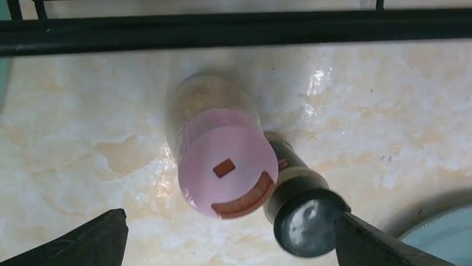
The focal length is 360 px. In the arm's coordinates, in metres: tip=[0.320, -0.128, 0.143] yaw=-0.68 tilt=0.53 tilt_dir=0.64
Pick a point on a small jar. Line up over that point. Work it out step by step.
Small jar: pixel (303, 207)
Going straight down, the gripper lands at: (220, 200)
Offset right in the picture ≈ 0.043 m
Offset up in the picture ≈ -0.008 m
Picture right, in the arm's axes = (cos(yaw), sin(yaw)) = (cos(-0.68), sin(-0.68)) = (0.778, -0.629)
Picture up, in the arm's axes = (-sin(yaw), cos(yaw)) = (0.629, 0.778)
Move = offset right × picture right + offset up × picture up = 0.043 × (0.778, -0.629) + (-0.008) × (0.629, 0.778) = (0.028, -0.033) m
New position = tip + move = (0.320, -0.128) + (0.028, -0.033) = (0.348, -0.161) m
Length of the move = √(0.028² + (-0.033)²) = 0.043 m
Already lined up (within 0.02 m)? 0.043 ≥ 0.02, so no
